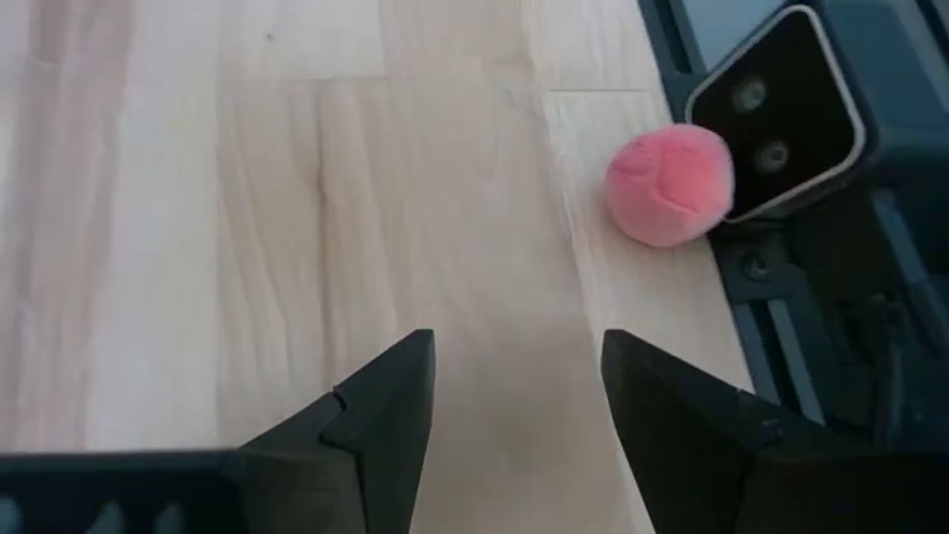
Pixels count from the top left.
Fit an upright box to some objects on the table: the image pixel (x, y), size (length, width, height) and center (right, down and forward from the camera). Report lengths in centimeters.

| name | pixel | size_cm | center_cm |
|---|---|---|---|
| pink pom-pom ball | [669, 186] | [2.6, 2.6, 2.8] | [4.9, -1.9, 12.8] |

